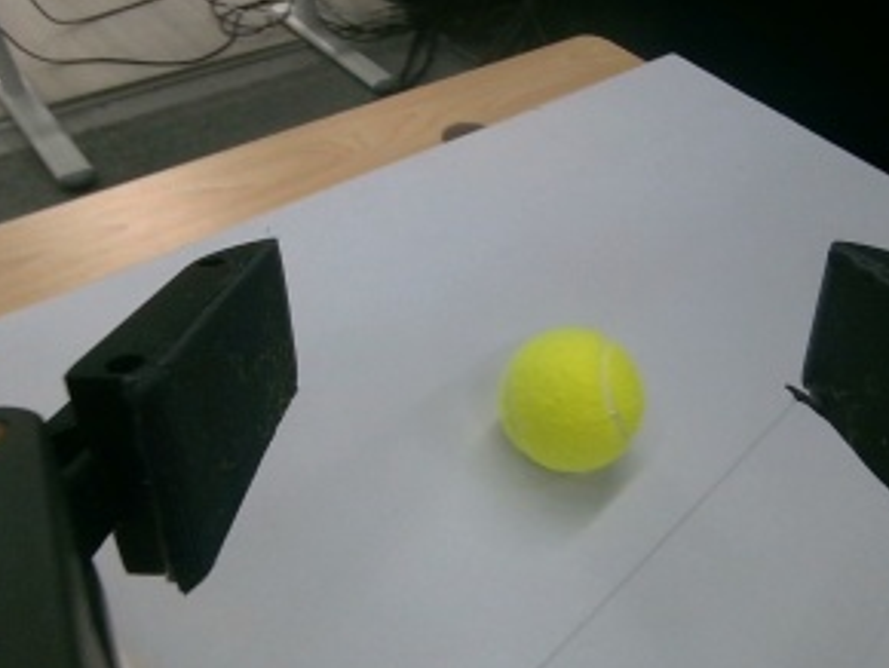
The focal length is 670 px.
I need the width of the ball at 574,399.
A) 45 millimeters
B) 64 millimeters
Answer: B
